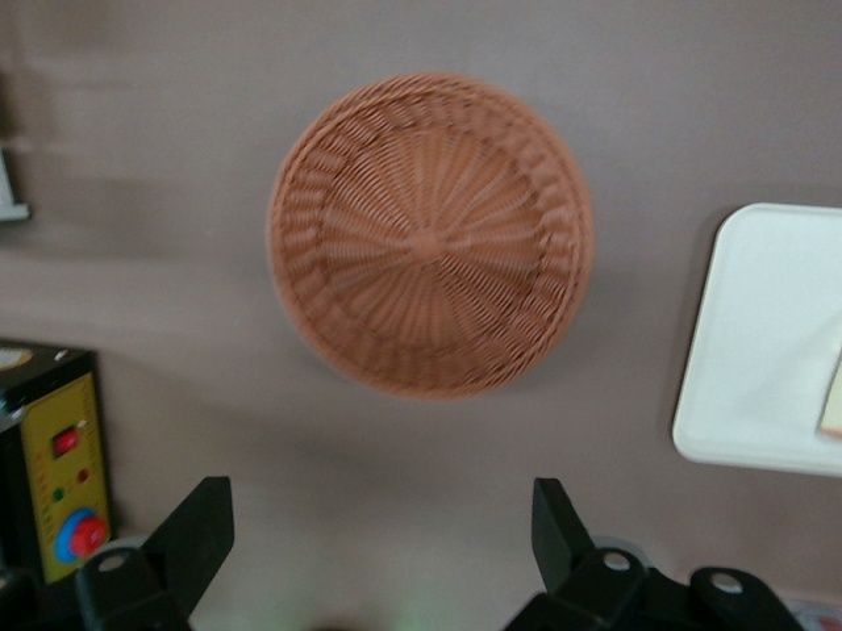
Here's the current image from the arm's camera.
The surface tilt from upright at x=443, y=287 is 89 degrees.
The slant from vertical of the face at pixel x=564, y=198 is 29 degrees.
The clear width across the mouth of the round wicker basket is 27 centimetres.
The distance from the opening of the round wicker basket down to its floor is 5 centimetres.
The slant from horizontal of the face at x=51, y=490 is 90 degrees.
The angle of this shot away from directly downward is 17 degrees.
